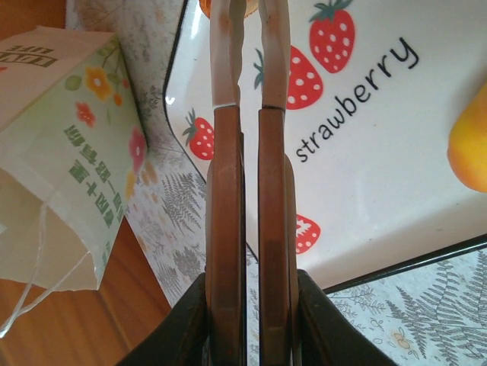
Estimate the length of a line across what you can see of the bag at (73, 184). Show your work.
Real size ≈ 32.3 cm
Edge pixels: (73, 30), (73, 290)
Size in the image = 290 - 30 = 260 px
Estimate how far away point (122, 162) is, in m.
0.355
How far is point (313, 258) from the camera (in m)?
0.268
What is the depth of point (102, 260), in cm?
30.7
